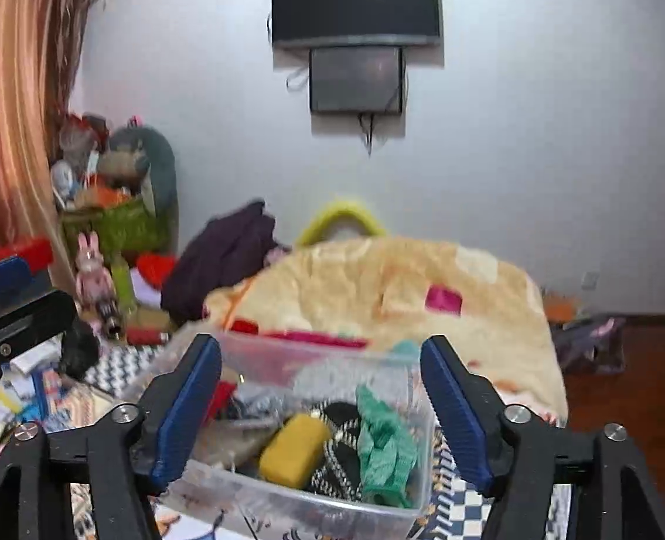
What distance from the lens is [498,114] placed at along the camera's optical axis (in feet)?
4.413

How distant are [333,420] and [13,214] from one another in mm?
1890

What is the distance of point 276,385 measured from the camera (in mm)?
365

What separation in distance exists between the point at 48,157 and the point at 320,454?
2118mm

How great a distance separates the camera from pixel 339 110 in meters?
1.425

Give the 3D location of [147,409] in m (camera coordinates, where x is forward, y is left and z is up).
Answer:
(0.079, 0.047, -0.036)

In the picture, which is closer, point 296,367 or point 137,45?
point 296,367

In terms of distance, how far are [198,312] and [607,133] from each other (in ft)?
5.971

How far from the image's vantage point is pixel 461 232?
62.60 inches

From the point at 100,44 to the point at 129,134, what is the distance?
0.707 meters

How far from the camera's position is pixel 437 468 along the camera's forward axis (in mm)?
284

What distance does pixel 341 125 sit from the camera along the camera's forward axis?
1.517 meters

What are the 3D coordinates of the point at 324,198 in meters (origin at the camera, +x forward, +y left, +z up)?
(1.668, 0.038, 0.331)

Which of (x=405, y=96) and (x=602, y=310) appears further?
(x=602, y=310)

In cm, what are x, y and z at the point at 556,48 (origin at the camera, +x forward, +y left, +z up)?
(115.0, -101.0, 95.7)

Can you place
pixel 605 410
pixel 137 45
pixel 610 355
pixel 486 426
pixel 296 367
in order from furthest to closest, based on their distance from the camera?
pixel 137 45 > pixel 610 355 > pixel 605 410 > pixel 296 367 > pixel 486 426

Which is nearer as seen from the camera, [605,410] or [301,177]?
[605,410]

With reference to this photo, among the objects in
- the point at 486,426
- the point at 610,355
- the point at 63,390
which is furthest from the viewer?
the point at 610,355

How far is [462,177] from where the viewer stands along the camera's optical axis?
4.900ft

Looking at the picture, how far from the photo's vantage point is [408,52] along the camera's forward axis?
4.350 feet

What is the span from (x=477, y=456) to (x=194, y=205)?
1.941 metres

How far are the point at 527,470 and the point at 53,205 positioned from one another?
2041 millimetres

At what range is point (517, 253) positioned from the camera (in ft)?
5.146
